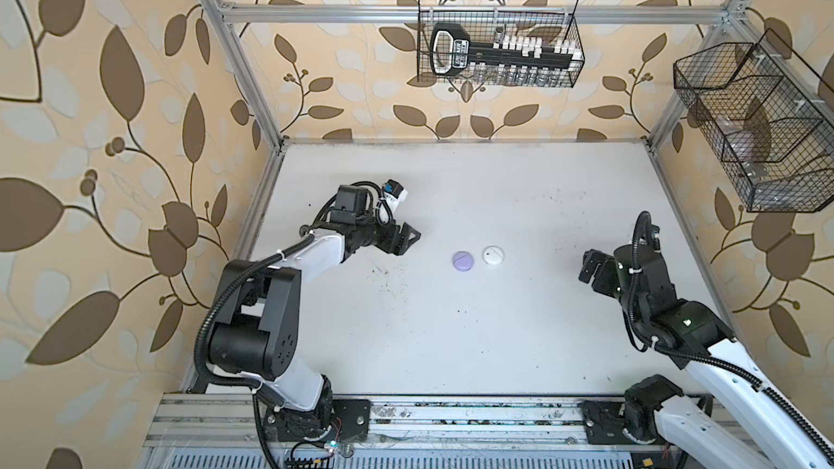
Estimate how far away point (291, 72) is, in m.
1.085
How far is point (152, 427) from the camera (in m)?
0.752
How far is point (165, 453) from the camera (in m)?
0.724
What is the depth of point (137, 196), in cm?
71.7
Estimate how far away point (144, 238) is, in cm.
73.5
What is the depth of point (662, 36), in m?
0.989
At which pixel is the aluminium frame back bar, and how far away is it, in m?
(226, 13), 0.932 m
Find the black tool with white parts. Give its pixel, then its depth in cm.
(453, 49), 84.7 cm
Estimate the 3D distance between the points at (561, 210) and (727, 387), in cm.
61.1
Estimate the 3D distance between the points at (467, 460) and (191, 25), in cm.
104.3
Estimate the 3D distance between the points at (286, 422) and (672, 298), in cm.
66.7
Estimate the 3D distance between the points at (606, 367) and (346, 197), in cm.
63.7
